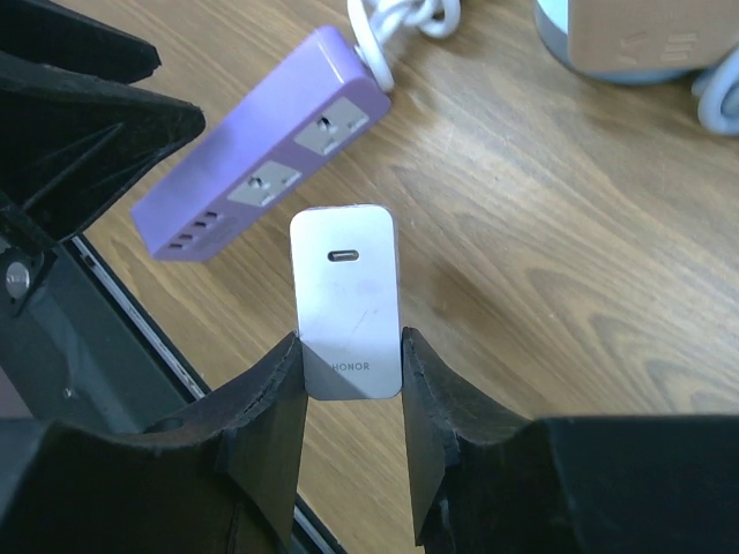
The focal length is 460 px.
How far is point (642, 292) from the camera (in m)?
0.200
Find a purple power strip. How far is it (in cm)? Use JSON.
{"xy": [319, 98], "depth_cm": 21.2}
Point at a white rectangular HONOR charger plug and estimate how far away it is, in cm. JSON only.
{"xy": [344, 253], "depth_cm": 12.9}
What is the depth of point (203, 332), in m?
0.302
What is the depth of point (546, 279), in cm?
21.6
